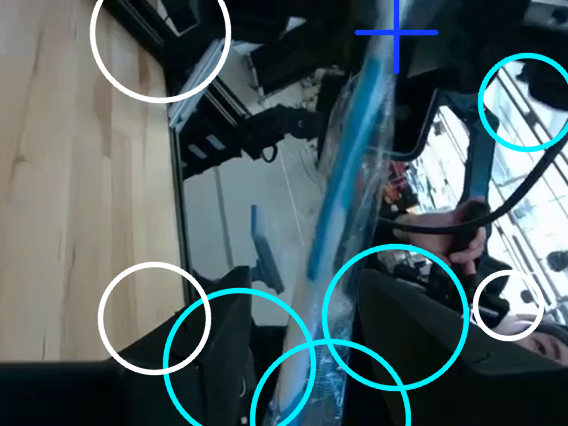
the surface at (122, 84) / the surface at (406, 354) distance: 44 cm
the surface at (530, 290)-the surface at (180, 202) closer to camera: the surface at (180, 202)
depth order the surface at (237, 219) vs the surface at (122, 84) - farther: the surface at (237, 219)
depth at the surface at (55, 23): 35 cm
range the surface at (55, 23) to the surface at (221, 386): 41 cm
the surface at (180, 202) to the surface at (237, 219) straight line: 220 cm
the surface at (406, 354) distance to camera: 8 cm
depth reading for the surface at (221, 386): 7 cm
